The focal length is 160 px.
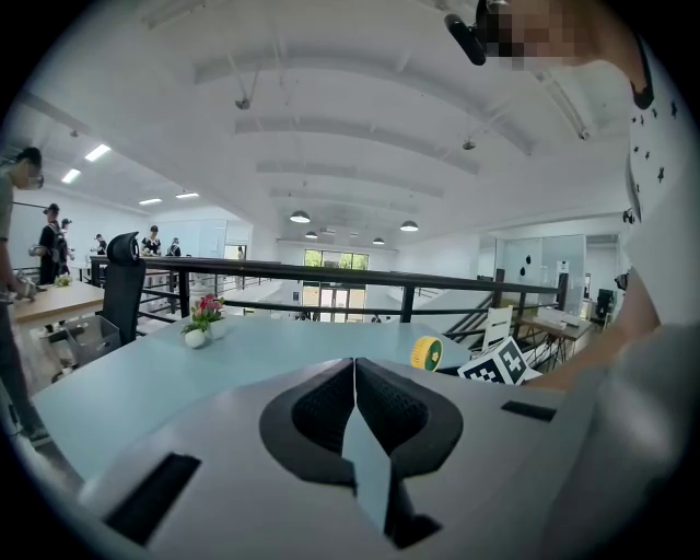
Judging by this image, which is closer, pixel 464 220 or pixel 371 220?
pixel 464 220

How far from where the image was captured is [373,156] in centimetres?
306.4

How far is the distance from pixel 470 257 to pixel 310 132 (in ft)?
14.636

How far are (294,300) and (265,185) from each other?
4.308 m

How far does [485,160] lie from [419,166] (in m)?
1.428

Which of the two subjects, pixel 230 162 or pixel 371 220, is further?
pixel 371 220

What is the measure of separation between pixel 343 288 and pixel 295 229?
301.8 cm

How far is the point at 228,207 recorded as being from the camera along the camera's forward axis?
281.6 centimetres

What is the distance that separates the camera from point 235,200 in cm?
296.5

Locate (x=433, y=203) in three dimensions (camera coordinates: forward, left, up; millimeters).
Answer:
(4558, -2592, 2314)

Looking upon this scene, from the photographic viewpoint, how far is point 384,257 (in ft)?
19.009

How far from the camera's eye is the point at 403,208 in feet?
15.820

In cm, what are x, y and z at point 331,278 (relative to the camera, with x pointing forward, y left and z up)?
(85.8, 9.4, 0.1)

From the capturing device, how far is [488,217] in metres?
3.069

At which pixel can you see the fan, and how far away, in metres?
[424,352], 0.300 metres

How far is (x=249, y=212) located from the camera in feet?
11.921

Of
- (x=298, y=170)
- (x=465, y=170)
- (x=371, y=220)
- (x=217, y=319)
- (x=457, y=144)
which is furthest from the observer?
(x=371, y=220)

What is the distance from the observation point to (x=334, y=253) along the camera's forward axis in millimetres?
5745
